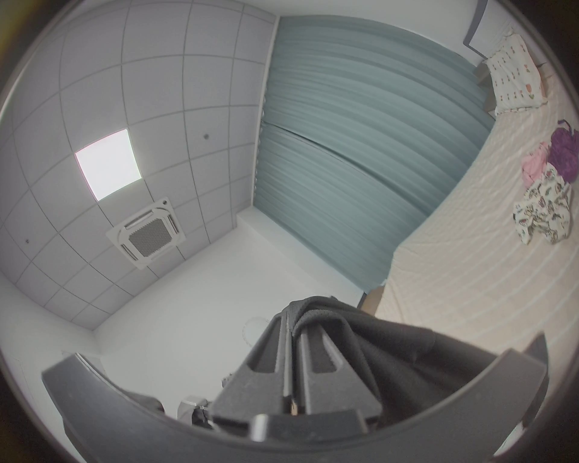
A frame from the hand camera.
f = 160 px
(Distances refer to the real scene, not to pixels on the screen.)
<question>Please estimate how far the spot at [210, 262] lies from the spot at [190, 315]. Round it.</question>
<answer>About 3 feet.</answer>
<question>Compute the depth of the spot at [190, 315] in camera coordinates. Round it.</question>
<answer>About 7 feet.</answer>
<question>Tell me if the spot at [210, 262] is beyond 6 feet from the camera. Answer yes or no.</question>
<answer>Yes.</answer>
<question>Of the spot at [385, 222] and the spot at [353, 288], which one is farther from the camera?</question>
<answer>The spot at [353, 288].</answer>
